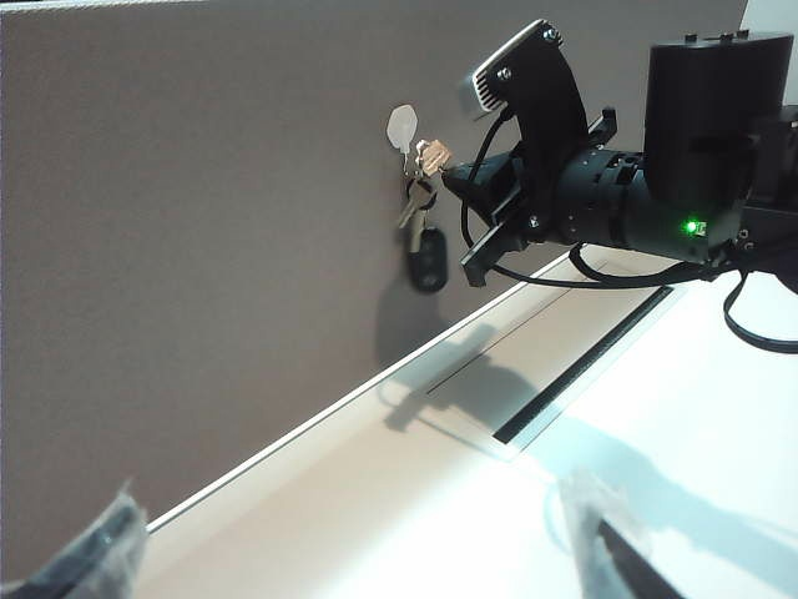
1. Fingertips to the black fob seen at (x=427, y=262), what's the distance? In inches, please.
Around 16.4 in
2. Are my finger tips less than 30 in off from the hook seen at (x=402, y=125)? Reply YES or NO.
YES
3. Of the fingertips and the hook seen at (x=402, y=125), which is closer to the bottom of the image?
The fingertips
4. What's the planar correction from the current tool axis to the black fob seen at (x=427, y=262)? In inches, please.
0.8 in right, then 5.3 in down
